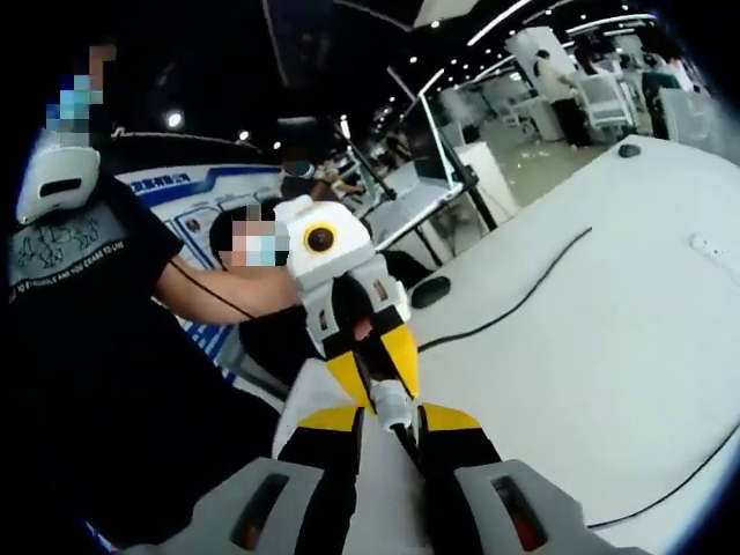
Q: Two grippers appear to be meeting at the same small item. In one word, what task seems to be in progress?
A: Handover
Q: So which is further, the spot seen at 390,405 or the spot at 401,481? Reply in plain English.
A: The spot at 401,481 is further.
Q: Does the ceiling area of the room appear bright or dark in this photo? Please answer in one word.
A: Dark
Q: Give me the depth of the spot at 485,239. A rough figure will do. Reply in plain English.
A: The depth is 570 mm.
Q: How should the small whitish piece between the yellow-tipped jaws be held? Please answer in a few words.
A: Gently and securely by its body
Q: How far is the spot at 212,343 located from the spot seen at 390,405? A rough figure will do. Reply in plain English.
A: It comes to 1541 mm.
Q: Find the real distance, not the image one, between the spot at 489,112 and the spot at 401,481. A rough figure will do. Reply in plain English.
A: Estimated: 5510 mm.
